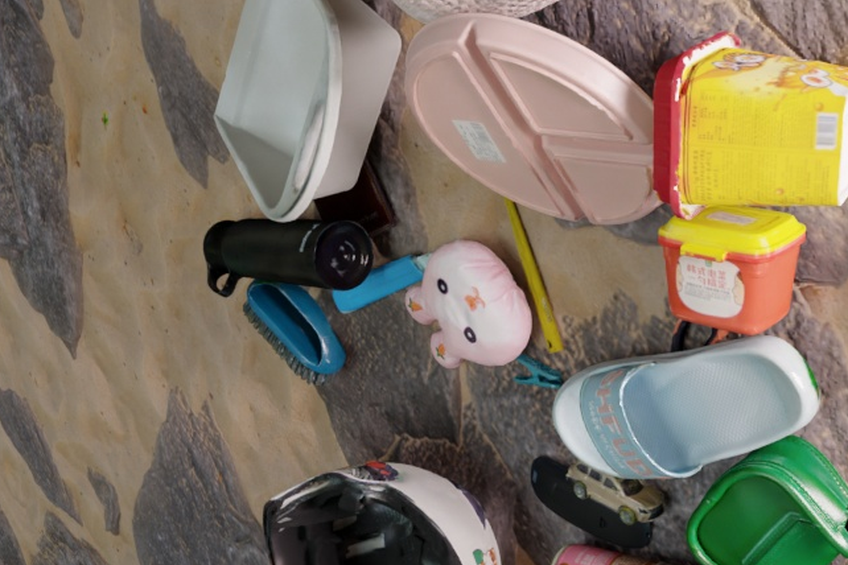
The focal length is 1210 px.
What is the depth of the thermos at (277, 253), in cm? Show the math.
Edges: (204, 258), (373, 249)
Real size across the line of sight ≈ 17.4 cm
Size in the image = √((373 - 204)² + (258 - 249)²) = 169 px
Depth = focal length × real size / size in the image = 1210 × 17.4 / 169 = 124.6 cm
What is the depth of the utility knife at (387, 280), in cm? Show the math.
Edges: (332, 301), (431, 257)
Real size across the line of sight ≈ 10.5 cm
Size in the image = √((431 - 332)² + (301 - 257)²) = 108 px
Depth = focal length × real size / size in the image = 1210 × 10.5 / 108 = 117.6 cm
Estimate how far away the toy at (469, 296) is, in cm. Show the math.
Edges: (456, 240), (455, 368)
Real size across the line of sight ≈ 11.8 cm
Size in the image = √((456 - 455)² + (368 - 240)²) = 128 px
Depth = focal length × real size / size in the image = 1210 × 11.8 / 128 = 111.5 cm
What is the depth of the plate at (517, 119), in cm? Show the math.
Edges: (403, 75), (662, 203)
Real size across the line of sight ≈ 21.8 cm
Size in the image = √((662 - 403)² + (203 - 75)²) = 289 px
Depth = focal length × real size / size in the image = 1210 × 21.8 / 289 = 91.3 cm
